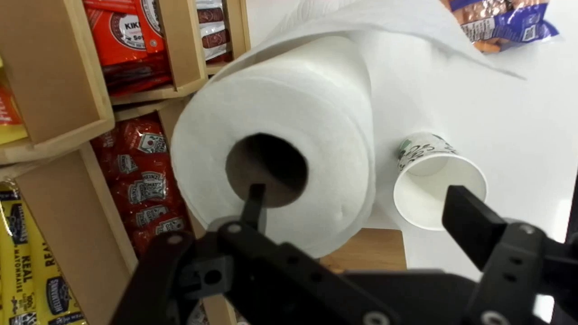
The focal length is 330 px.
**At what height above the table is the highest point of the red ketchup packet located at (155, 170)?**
0.173 m

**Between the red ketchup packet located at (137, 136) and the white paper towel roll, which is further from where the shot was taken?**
The red ketchup packet

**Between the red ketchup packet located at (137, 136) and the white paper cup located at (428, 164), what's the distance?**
0.341 m

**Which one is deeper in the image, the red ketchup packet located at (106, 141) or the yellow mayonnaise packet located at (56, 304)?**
The red ketchup packet

